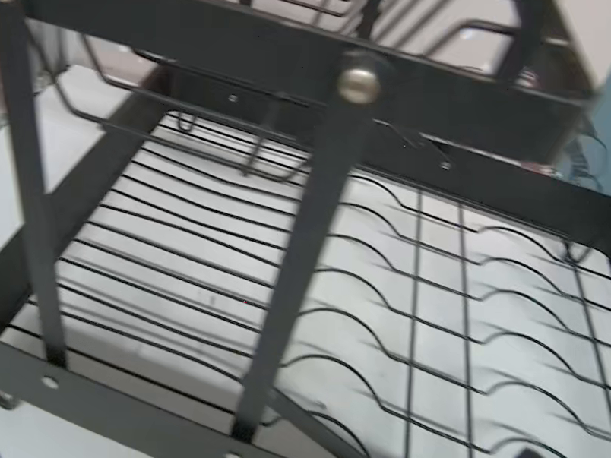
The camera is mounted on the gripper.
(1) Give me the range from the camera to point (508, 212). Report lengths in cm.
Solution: 46.6 cm or so.
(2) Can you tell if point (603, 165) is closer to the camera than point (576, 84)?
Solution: No
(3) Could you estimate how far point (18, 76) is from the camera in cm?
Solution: It's 14.0 cm away.
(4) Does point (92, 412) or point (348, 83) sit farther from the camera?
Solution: Point (92, 412), it's more distant.
